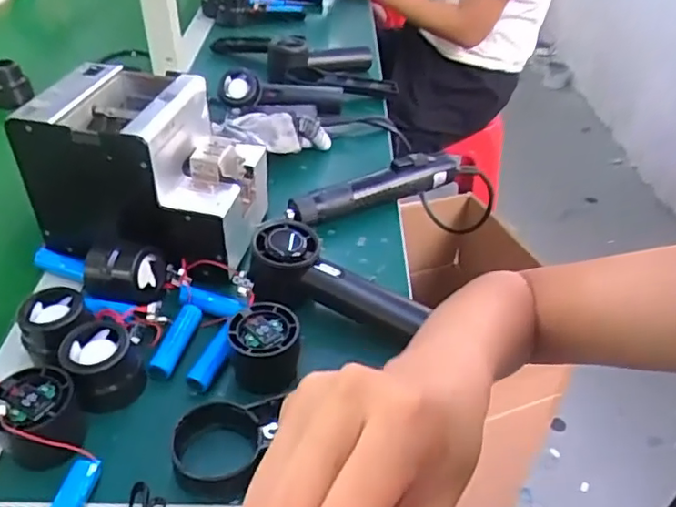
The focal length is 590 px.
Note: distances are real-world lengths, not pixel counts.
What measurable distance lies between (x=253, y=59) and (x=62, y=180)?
0.510 meters

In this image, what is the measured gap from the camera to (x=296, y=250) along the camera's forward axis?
1.615 ft

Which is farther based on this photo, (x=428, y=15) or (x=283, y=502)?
(x=428, y=15)

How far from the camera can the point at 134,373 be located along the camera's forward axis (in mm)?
433

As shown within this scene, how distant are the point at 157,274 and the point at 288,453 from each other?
369mm

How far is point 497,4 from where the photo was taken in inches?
45.51

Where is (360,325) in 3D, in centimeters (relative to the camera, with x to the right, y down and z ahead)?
(1.8, 5.8, 48.0)

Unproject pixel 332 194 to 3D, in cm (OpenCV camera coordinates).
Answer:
(-0.6, -6.0, 60.0)

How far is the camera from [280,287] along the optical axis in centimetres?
50.2

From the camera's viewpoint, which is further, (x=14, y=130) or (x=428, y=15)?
(x=428, y=15)

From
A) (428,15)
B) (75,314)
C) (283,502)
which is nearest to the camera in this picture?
(283,502)

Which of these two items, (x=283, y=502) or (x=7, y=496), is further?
(x=7, y=496)

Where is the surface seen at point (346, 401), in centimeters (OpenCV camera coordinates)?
(0.2, 4.5, 17.9)

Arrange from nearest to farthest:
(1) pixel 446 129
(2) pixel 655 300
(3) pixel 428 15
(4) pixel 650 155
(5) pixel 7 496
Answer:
(2) pixel 655 300, (5) pixel 7 496, (3) pixel 428 15, (1) pixel 446 129, (4) pixel 650 155

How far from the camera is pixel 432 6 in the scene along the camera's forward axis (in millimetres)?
1141

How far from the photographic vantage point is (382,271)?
0.556m

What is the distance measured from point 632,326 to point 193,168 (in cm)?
36.2

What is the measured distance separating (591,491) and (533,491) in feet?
0.362

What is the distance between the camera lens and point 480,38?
1.208 metres

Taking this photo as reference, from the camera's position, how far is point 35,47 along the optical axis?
4.897 feet

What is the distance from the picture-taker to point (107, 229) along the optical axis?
544mm

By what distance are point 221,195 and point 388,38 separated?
0.866m

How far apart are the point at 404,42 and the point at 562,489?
968mm
